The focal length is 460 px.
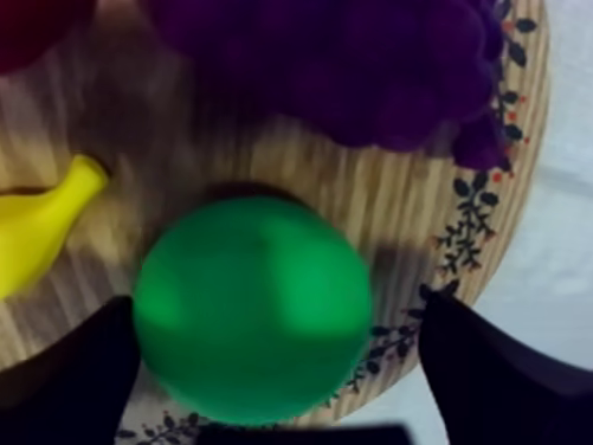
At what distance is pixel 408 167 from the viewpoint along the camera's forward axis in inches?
6.14

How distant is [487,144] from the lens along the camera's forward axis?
126mm

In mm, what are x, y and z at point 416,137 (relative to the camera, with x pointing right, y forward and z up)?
(29, 108, 21)

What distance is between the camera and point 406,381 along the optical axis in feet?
0.685

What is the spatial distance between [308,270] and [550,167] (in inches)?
4.91

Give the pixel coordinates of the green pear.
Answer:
[255, 309]

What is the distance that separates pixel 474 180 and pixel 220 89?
9.4 centimetres

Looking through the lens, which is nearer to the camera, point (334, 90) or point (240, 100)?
point (334, 90)

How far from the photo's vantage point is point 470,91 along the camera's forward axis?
9.9cm

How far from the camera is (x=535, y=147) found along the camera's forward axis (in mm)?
151

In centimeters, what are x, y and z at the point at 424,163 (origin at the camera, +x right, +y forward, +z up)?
(4.5, 15.5, 2.0)

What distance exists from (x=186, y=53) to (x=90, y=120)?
2.05 inches

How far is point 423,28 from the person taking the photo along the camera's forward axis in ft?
0.297

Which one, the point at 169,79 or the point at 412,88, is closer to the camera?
the point at 412,88

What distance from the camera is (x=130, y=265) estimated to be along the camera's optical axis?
0.534 ft

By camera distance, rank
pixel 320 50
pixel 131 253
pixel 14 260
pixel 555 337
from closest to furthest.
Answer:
pixel 320 50 → pixel 14 260 → pixel 131 253 → pixel 555 337

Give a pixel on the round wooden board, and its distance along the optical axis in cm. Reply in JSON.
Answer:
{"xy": [174, 143], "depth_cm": 14.5}

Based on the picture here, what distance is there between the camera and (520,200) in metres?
0.160

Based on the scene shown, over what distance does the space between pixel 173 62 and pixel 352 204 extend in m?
0.079
